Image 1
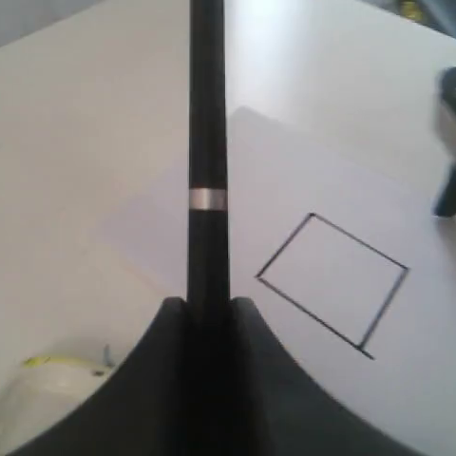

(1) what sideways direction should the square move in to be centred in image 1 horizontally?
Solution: left
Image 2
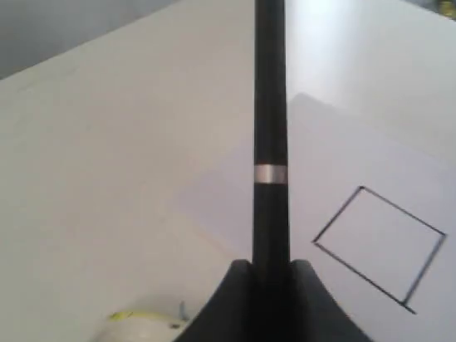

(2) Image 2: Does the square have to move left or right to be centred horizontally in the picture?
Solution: left
